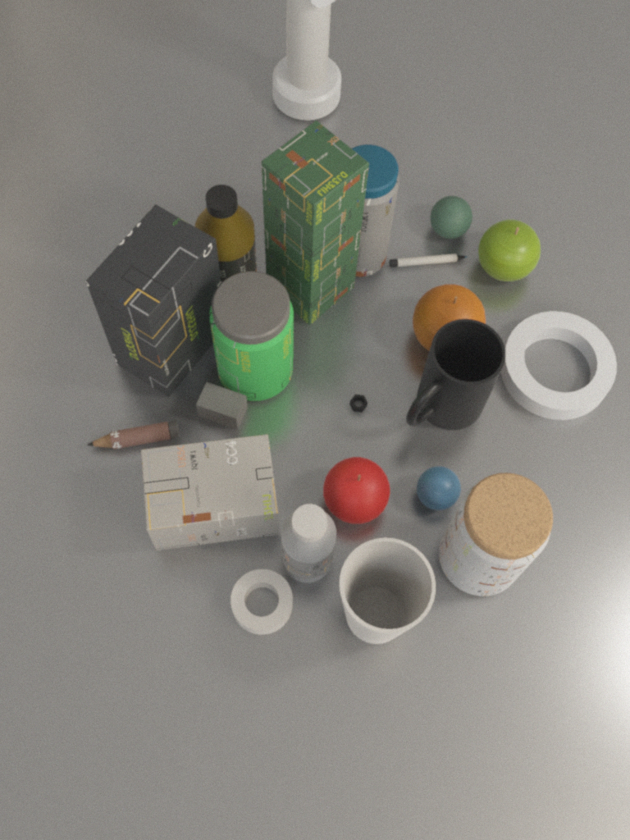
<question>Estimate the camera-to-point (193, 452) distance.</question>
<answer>The camera is 846 millimetres from point (193, 452).</answer>
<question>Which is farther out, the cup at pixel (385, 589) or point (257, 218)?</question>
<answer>Point (257, 218) is more distant.</answer>
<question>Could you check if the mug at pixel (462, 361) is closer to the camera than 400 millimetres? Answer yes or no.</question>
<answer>no</answer>
